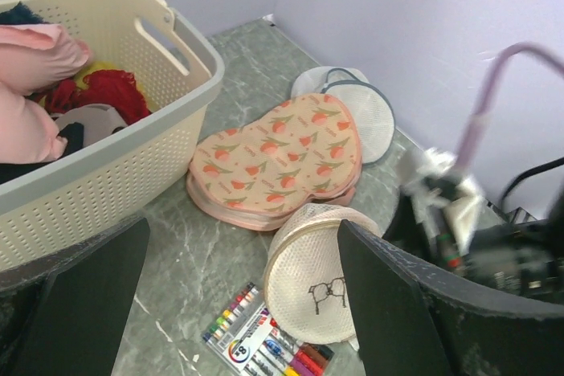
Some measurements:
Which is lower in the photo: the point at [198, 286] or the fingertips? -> the point at [198, 286]
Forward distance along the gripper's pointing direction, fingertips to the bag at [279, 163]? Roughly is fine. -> 31 cm
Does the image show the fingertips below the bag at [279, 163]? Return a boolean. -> true
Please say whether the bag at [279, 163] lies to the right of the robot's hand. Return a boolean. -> true
